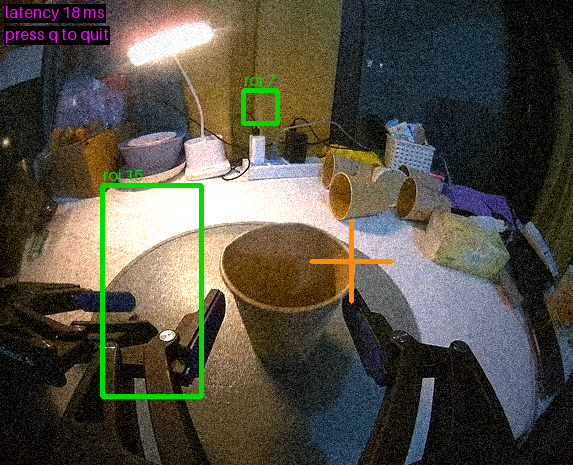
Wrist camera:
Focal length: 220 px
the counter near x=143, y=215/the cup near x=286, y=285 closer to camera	the cup
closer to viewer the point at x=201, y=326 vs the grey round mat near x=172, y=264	the point at x=201, y=326
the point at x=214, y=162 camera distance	0.468 metres
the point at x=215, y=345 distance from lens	0.152 metres
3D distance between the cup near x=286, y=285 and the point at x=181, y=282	0.117 metres
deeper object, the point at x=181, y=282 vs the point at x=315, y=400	the point at x=181, y=282
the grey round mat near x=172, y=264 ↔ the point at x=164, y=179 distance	0.267 metres
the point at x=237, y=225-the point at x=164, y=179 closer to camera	the point at x=237, y=225
